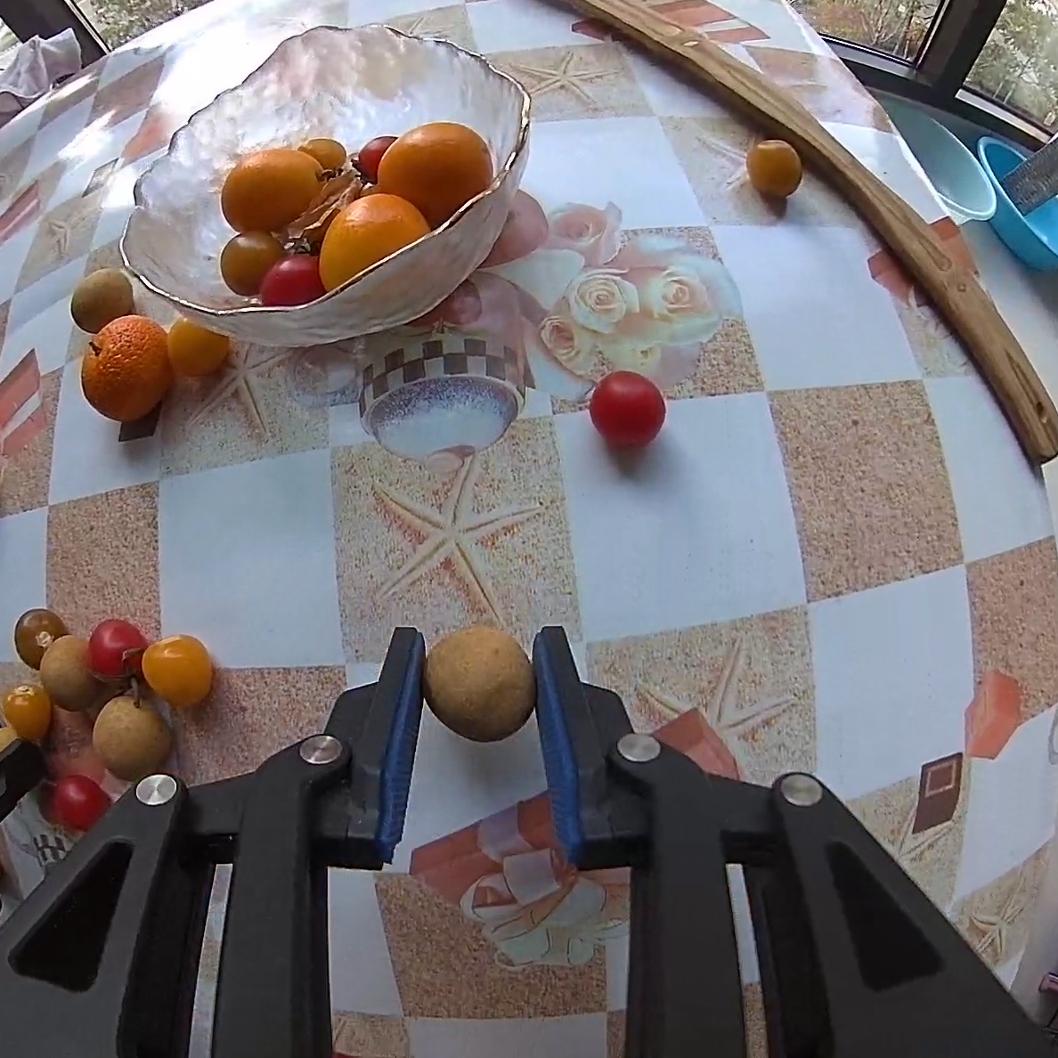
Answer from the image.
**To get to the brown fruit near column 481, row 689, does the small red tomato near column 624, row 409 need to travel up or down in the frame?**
Down.

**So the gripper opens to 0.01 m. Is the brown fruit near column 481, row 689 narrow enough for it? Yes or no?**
No.

